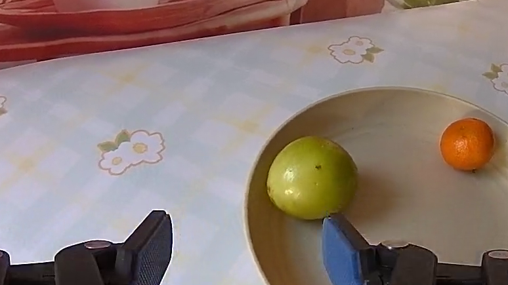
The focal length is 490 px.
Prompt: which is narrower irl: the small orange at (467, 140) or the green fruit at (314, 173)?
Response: small orange

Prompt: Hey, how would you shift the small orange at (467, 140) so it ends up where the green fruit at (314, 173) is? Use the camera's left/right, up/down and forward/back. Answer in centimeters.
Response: 10.2 to the left / 1.3 down / 3.2 back

